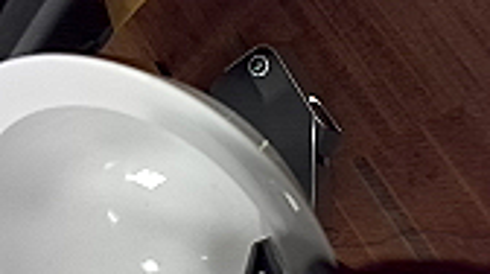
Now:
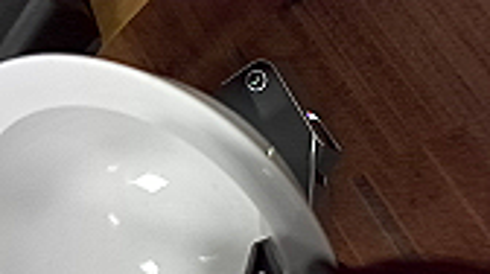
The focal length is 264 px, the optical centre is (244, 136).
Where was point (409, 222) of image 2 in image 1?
[408, 201]
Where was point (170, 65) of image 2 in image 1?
[173, 54]
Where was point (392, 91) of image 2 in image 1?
[392, 74]
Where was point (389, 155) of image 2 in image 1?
[389, 137]
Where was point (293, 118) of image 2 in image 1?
[295, 100]
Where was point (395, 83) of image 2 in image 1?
[395, 65]
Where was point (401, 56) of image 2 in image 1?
[400, 39]
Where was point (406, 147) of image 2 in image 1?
[406, 128]
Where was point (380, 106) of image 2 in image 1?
[380, 89]
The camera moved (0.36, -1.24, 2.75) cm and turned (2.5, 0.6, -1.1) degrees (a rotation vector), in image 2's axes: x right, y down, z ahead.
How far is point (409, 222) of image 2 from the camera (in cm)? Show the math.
Match in image 1: (408, 201)
Lens distortion: small
Without the rotation = (408, 201) rotated by (-2.5, -0.6, 1.1) degrees = (405, 216)
Shift in y = 216 - 222 = -6 px, too small to triangulate
Estimated depth ≈ 82.9 cm
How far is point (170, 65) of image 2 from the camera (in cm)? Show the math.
Match in image 1: (173, 54)
Lens distortion: small
Without the rotation = (173, 54) rotated by (-2.5, -0.6, 1.1) degrees = (172, 65)
Shift in x = 172 - 170 = 2 px, too small to triangulate
Estimated depth ≈ 111.3 cm
